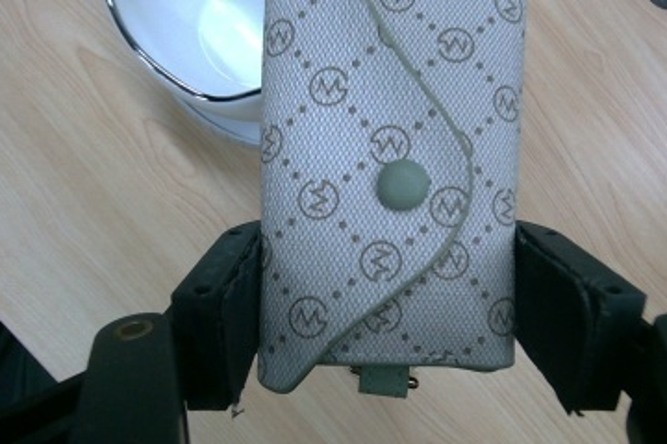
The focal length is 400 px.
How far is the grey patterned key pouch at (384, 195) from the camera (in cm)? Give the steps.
Actual size ≈ 5.3 cm
Opposite edges: (263, 194), (513, 197)
Size in pixels = √((513 − 263)² + (197 − 194)²) = 250 px
Depth = focal length × actual size / size in pixels = 400 × 5.3 / 250 = 8.5 cm
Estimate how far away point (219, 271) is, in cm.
7.2
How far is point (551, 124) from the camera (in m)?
0.295
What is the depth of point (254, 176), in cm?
25.3
